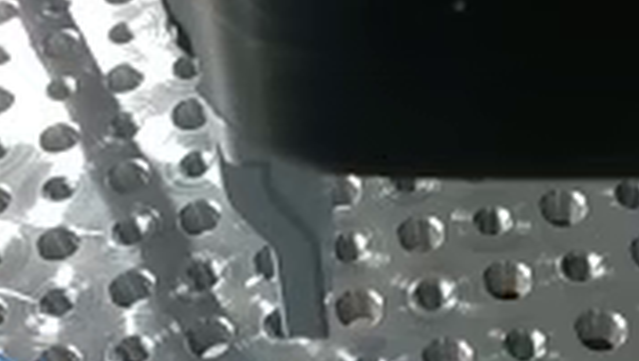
Guess how far the spot at pixel (344, 218) is from the lens. Say it as you would aloud.
twenty-two centimetres
Could you estimate how far the spot at pixel (34, 247) is from the camera? Say it as you would aloud.
twenty-three centimetres
Let me know the depth of the spot at pixel (63, 128). Say it as you would aloud.
twenty-five centimetres
